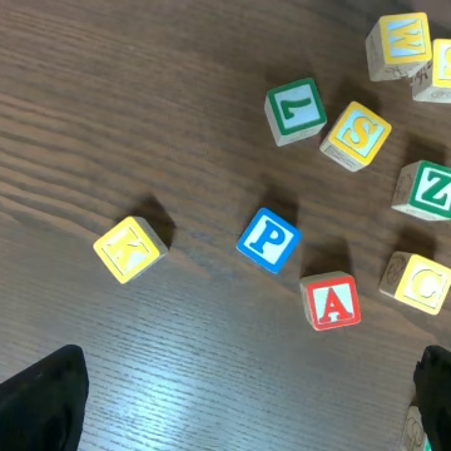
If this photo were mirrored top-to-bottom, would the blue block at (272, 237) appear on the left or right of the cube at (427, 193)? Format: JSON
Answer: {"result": "left"}
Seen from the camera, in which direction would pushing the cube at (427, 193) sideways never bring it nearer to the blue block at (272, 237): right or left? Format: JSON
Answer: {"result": "right"}
